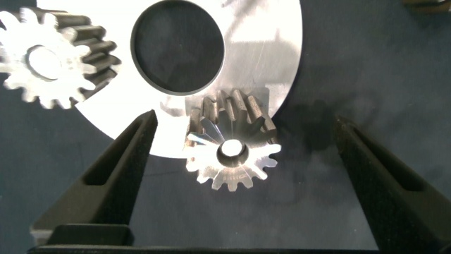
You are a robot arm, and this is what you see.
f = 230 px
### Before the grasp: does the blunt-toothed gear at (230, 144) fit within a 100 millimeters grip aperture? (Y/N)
Y

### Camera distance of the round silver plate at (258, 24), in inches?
4.9 inches

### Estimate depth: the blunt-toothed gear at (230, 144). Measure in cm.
11.6 centimeters

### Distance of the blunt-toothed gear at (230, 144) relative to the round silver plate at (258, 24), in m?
0.067 meters

